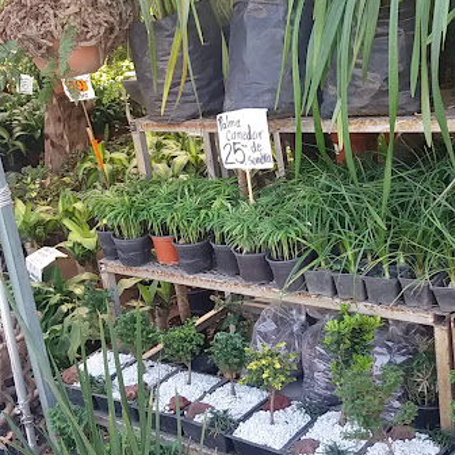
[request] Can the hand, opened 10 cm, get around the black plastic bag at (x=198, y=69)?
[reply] nope
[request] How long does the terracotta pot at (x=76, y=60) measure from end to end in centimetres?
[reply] 19 cm
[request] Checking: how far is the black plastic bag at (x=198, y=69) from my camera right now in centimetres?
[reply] 298 cm
